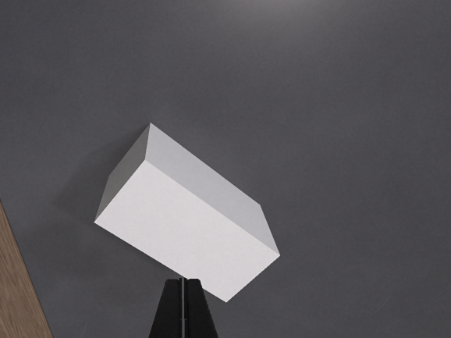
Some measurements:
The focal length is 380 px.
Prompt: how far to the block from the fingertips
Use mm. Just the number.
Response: 42

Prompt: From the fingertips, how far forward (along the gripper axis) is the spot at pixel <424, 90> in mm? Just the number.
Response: 92

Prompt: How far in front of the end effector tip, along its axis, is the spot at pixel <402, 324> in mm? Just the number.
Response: 89

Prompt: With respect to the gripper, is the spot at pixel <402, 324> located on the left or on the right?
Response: right

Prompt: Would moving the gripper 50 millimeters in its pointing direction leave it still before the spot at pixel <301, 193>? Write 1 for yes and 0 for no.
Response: 1

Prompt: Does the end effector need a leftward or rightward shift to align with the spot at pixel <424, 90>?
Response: right

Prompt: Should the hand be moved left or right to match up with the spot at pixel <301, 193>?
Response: right

